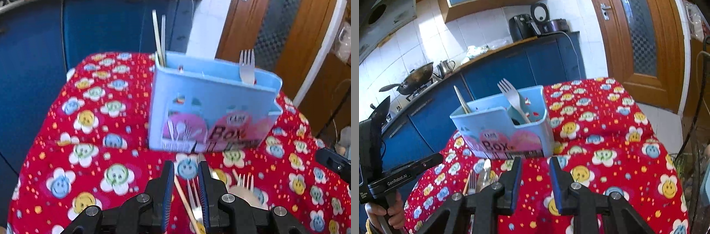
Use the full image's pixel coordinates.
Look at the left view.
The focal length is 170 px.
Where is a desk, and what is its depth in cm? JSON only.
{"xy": [87, 154], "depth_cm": 18.6}
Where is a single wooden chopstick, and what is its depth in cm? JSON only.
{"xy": [195, 225], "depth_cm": 15.5}
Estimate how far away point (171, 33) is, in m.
1.116
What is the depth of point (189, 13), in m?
1.213
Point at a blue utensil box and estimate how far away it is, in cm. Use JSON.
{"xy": [213, 109], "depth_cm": 18.5}
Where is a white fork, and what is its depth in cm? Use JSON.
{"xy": [247, 66], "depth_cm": 22.5}
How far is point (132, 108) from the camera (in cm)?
26.8
